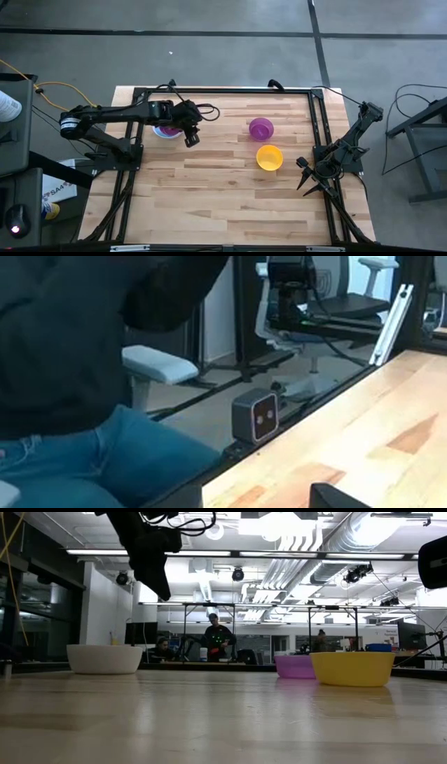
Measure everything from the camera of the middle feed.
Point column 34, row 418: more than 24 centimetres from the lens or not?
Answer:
yep
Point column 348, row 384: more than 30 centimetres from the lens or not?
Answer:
yep
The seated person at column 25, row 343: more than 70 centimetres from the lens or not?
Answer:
nope
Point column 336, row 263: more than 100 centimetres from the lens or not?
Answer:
yep
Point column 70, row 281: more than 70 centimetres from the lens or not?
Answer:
nope
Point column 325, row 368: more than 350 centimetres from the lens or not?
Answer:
nope
